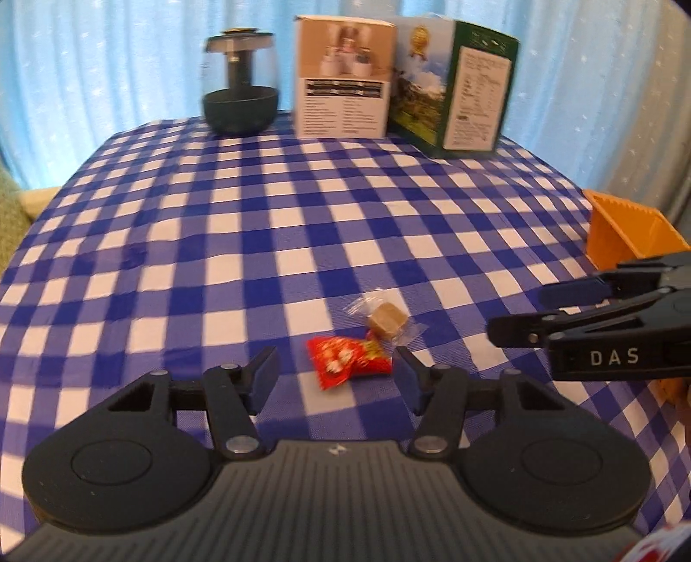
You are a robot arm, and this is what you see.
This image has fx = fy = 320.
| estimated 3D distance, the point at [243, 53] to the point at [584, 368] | 50 cm |
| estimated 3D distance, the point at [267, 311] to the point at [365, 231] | 12 cm |
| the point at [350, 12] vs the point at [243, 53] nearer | The point at [243, 53] |
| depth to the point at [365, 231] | 28 cm |
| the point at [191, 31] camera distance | 52 cm |
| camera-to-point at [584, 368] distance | 9 cm |
